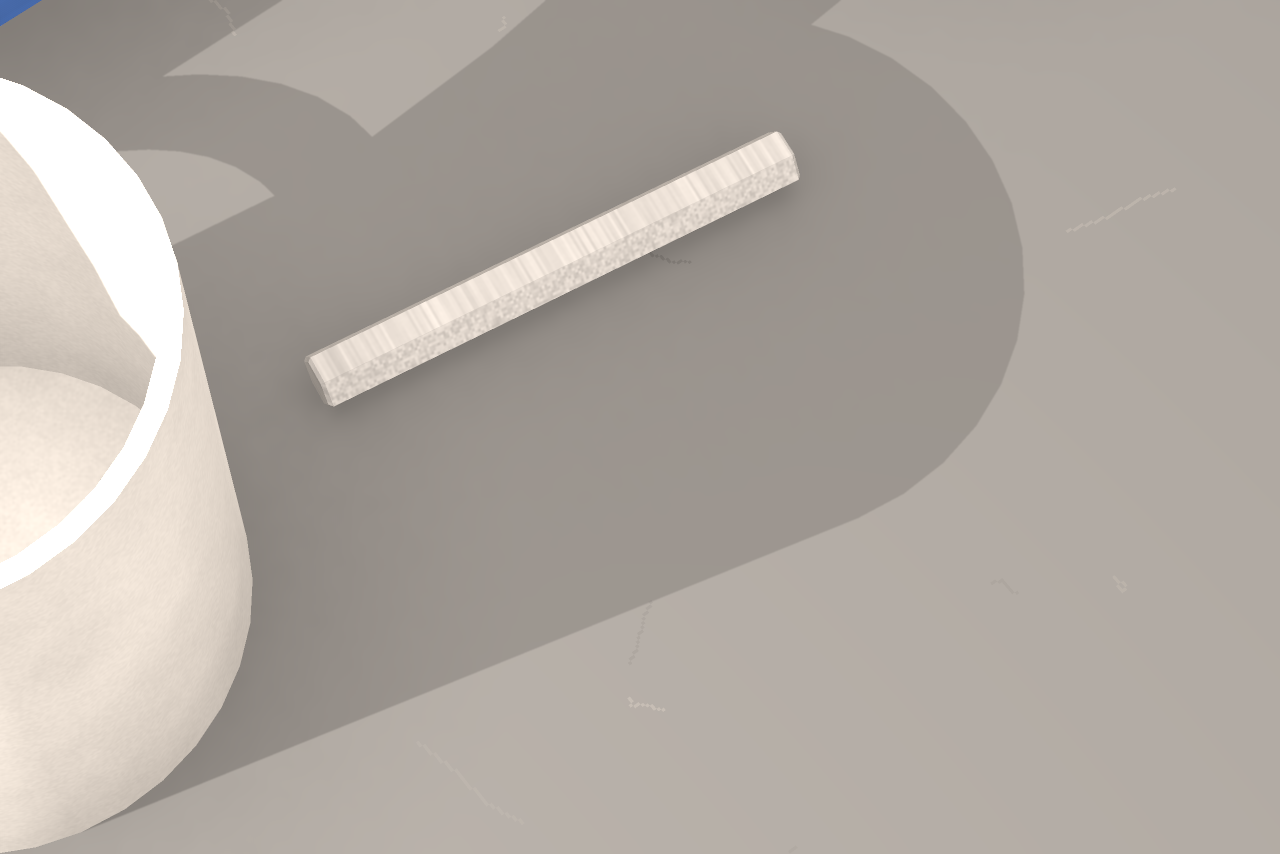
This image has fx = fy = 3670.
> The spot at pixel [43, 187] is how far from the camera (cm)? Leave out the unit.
47.7
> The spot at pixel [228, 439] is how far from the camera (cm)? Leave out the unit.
53.5
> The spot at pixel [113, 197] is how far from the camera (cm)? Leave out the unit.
45.9
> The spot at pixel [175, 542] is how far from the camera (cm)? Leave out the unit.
46.5
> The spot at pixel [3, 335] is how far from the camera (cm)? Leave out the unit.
52.6
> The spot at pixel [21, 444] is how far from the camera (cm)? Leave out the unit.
53.1
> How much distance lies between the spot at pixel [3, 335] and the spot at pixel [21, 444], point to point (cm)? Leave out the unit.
1.6
